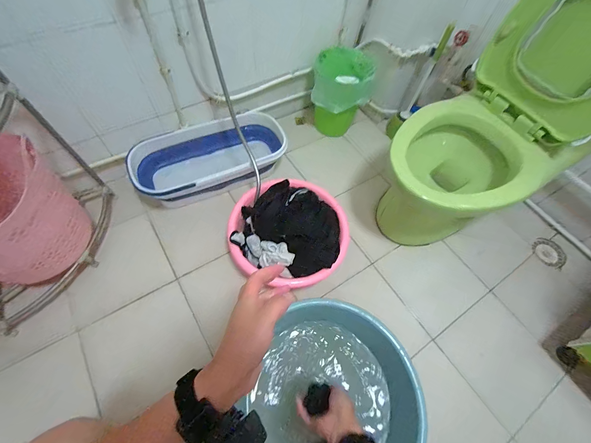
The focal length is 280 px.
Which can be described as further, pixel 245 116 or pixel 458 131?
pixel 245 116

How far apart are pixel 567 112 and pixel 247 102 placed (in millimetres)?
1023

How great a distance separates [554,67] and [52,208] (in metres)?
1.322

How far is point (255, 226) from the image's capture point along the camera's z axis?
844 mm

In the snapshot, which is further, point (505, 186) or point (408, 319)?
point (408, 319)

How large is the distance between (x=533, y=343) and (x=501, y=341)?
3.79 inches

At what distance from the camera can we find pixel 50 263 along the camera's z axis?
2.541 feet

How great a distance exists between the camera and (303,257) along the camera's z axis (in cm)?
82.1

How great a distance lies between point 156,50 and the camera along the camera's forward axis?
2.686ft

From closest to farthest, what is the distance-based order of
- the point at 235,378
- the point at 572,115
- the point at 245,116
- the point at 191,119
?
the point at 235,378 → the point at 572,115 → the point at 191,119 → the point at 245,116

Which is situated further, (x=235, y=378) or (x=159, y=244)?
(x=159, y=244)

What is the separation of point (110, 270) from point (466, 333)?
1.181 m

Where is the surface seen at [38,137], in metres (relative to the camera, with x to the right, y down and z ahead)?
(-0.788, -0.257, 0.851)

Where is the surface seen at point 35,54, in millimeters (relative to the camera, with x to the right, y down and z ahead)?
(-651, -418, 695)

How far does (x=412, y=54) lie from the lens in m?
1.083

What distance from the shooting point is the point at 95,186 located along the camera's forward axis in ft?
3.353

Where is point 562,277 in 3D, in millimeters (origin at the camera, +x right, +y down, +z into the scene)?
(1014, 211, 1054)

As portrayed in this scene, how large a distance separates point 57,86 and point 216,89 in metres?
0.460

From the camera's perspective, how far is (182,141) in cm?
104.9

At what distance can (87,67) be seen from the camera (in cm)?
79.1

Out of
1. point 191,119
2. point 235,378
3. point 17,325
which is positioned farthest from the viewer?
point 191,119

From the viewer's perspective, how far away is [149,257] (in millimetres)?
939

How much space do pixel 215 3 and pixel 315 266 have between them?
32.58 inches
